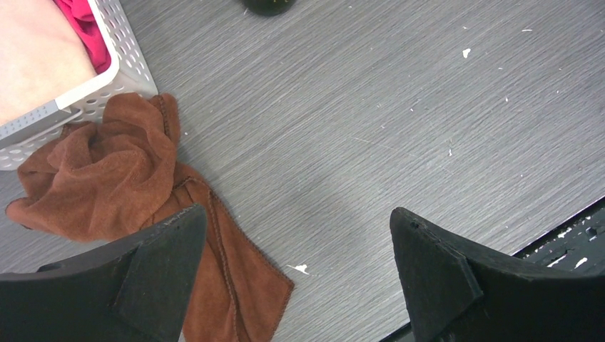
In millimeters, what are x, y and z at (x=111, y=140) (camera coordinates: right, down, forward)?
(-186, -32, 299)

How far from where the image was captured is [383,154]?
31.4cm

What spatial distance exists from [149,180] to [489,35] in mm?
362

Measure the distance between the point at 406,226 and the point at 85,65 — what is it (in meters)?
0.31

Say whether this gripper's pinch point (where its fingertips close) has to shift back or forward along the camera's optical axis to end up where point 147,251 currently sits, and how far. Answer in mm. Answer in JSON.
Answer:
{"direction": "back", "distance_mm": 56}

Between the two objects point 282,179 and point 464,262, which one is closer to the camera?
point 464,262

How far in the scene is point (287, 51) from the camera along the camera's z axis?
33.3cm

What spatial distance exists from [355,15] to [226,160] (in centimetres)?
20.9

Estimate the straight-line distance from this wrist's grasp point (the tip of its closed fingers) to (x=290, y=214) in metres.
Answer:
0.17

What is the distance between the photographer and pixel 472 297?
0.242 feet

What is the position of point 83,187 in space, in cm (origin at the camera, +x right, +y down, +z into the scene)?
(-19.7, 1.3, 27.6)

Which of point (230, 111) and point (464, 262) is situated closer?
point (464, 262)

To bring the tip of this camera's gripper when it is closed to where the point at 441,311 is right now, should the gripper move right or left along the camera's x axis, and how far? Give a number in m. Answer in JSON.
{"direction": "right", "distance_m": 0.044}

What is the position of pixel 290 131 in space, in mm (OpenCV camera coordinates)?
(-12, -44, 325)

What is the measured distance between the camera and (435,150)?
31.0cm

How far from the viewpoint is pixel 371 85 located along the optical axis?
1.056 feet

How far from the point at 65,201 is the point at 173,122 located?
123 mm

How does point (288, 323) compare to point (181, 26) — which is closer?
point (288, 323)

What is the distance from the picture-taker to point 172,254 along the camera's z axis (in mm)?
111

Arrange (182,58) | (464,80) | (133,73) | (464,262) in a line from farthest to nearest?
(182,58), (464,80), (133,73), (464,262)

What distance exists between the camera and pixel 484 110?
31.0 cm

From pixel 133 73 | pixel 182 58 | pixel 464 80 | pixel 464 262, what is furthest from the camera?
pixel 182 58

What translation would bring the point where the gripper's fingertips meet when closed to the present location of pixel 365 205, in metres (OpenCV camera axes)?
(0.066, 0.015, 0.162)

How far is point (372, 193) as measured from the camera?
0.31m

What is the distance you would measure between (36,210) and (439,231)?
0.33 metres

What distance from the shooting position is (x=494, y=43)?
1.034 feet

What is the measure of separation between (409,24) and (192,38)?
0.783 feet
